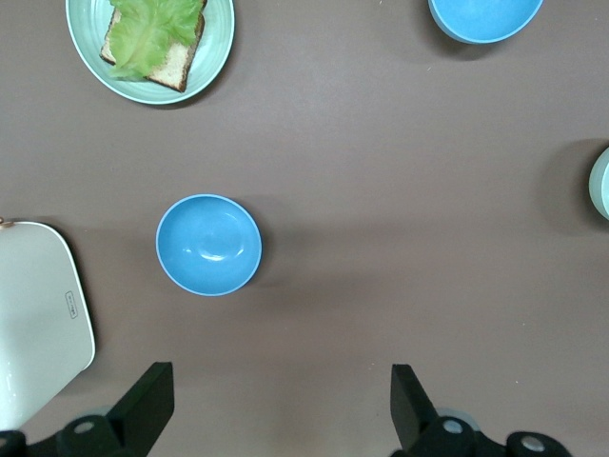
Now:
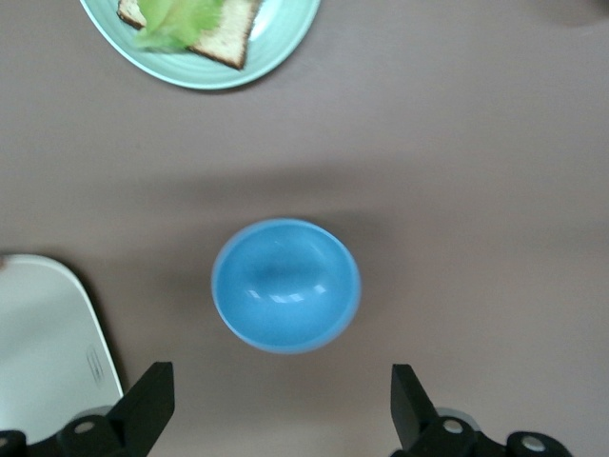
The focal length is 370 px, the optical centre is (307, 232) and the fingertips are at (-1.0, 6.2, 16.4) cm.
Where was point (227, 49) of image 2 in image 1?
[172, 79]
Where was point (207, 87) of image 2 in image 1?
[160, 103]
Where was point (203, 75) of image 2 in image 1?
[156, 96]
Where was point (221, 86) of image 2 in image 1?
[169, 102]
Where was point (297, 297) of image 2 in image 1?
[221, 256]
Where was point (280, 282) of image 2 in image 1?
[209, 244]
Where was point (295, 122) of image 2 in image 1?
[222, 128]
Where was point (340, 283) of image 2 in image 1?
[251, 246]
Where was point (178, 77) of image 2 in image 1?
[139, 97]
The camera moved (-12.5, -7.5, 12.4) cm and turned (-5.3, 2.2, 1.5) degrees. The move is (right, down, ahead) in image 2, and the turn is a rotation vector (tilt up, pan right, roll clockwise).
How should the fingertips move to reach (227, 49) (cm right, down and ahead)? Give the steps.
Same point in image 1: (172, 79)
Lens distortion: small
Without the rotation = (172, 79) rotated by (5.3, -2.2, -1.5) degrees = (145, 38)
Parallax in x = 145 − 227 = -82 px
Pixels from centre = 145 − 307 = -162 px
Depth = (focal length × move right − pixels from centre × move ahead) / parallax = (370 × (-12.5) − (-162) × 12.4) / (-82) = (-4625 − (-2008.8)) / (-82) = -2616.2 / (-82) = 31.9 cm
Right of the camera = (x − centre x) × depth / focal length = (227 − 307) × 31.9 / 370 = -6.9 cm
Down from the camera = (y − centre y) × depth / focal length = (49 − 232) × 31.9 / 370 = -15.8 cm
Offset = (right, down, depth) − fingertips = (-6.9, -15.8, 31.9) − (-1.0, 6.2, 16.4) = (-5.9, -22.0, 15.5) cm
Between the fingers? no
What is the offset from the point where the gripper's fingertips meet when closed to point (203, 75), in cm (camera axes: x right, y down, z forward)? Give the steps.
Same point in image 1: (156, 96)
Lens distortion: small
Without the rotation = (156, 96) rotated by (5.3, -2.2, -1.5) degrees = (129, 57)
Parallax in x = 129 − 203 = -74 px
Pixels from centre = 129 − 307 = -178 px
Depth = (focal length × move right − pixels from centre × move ahead) / parallax = (370 × (-12.5) − (-178) × 12.4) / (-74) = (-4625 − (-2207.2)) / (-74) = -2417.8 / (-74) = 32.7 cm
Right of the camera ≈ -9.3 cm
Down from the camera ≈ -13.9 cm
Offset = (right, down, depth) − fingertips = (-9.3, -13.9, 32.7) − (-1.0, 6.2, 16.4) = (-8.3, -20.1, 16.3) cm
Between the fingers? no
